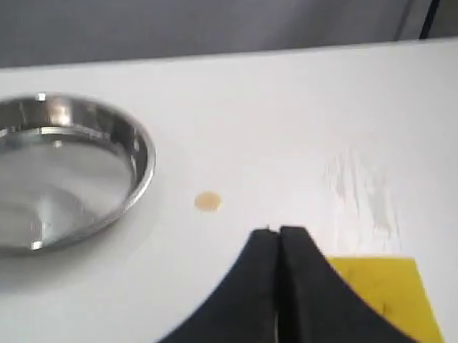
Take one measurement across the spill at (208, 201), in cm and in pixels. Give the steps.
Actual size ~ 2.8 cm
Opposite edges: (195, 201), (221, 201)
Size in pixels = 221 - 195 = 26 px
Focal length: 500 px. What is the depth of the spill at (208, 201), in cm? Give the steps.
Depth = focal length * actual size / size in pixels = 500 * 2.8 / 26 = 53.8 cm
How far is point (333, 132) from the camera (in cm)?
66.5
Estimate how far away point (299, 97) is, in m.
0.715
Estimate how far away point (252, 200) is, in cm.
55.4
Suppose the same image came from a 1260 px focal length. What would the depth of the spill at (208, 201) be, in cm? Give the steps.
Depth = focal length * actual size / size in pixels = 1260 * 2.8 / 26 = 135.7 cm
